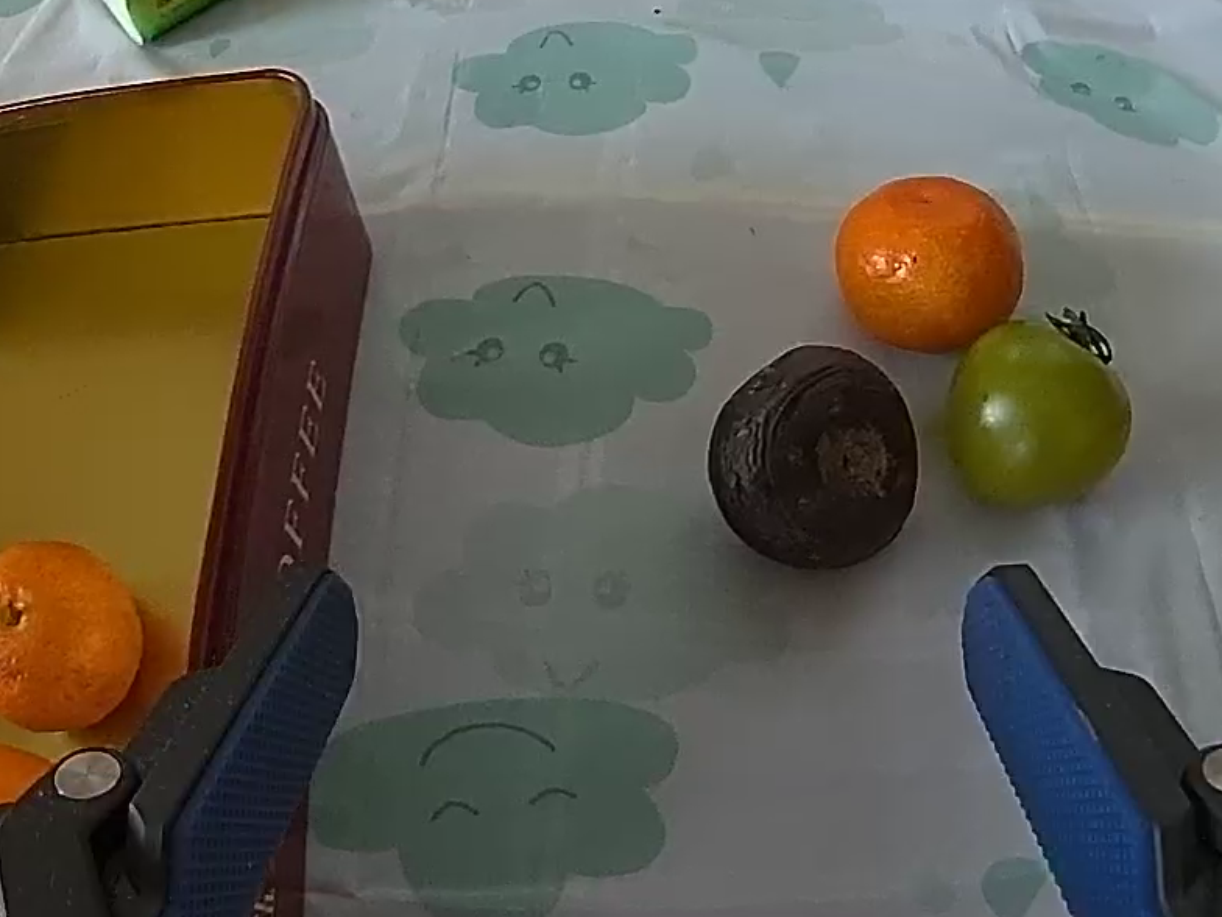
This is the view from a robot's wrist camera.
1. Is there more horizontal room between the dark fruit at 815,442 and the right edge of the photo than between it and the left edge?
No.
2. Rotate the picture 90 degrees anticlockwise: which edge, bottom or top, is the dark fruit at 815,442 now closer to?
Top.
